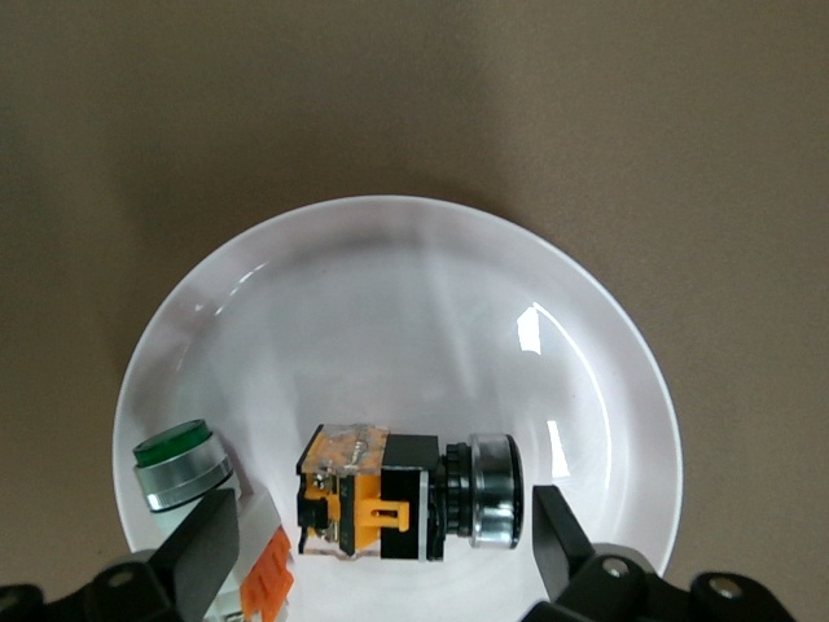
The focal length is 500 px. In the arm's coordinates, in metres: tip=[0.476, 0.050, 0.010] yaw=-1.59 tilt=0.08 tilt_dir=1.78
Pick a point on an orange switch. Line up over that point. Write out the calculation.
Orange switch: at (376, 506)
Going straight down, the gripper lands at: (384, 495)
Gap right in the picture ≈ 0.000 m
Gap up in the picture ≈ 0.008 m (measured in the arm's xy plane; from this camera angle, the point appears below the landing spot)
Picture right, in the arm's axes = (cos(yaw), sin(yaw)) = (cos(-1.59), sin(-1.59)) = (-0.019, -1.000)
Picture up, in the arm's axes = (-sin(yaw), cos(yaw)) = (1.000, -0.019)
Move = gap right × picture right + gap up × picture up = 0.000 × (-0.019, -1.000) + 0.008 × (1.000, -0.019) = (0.008, 0.000) m
New position = tip + move = (0.476, 0.050) + (0.008, 0.000) = (0.484, 0.050) m
Distance to move = √(0.008² + 0.000²) = 0.008 m
Lined up already (within 0.02 m)? 0.008 < 0.02, so yes
